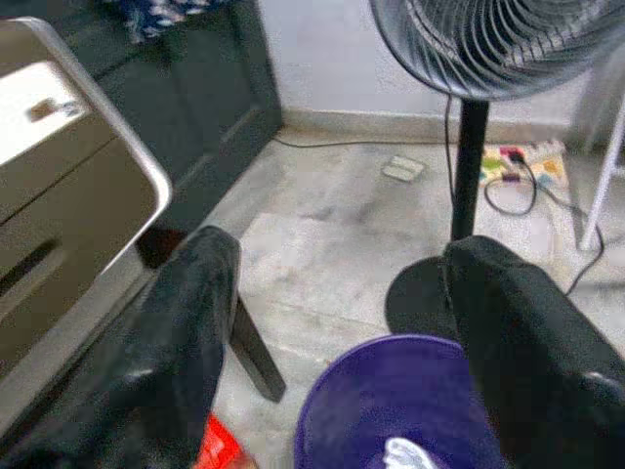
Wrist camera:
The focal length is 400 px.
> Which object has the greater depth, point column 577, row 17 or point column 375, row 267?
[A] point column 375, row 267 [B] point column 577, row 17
A
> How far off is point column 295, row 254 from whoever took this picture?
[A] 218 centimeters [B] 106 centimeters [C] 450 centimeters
B
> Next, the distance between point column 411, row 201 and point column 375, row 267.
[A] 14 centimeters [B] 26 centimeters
B
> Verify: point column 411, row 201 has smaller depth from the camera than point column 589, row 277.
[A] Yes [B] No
B
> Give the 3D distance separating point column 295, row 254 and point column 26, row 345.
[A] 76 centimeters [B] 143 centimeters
A
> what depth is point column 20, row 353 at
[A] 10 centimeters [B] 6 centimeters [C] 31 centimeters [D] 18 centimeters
C
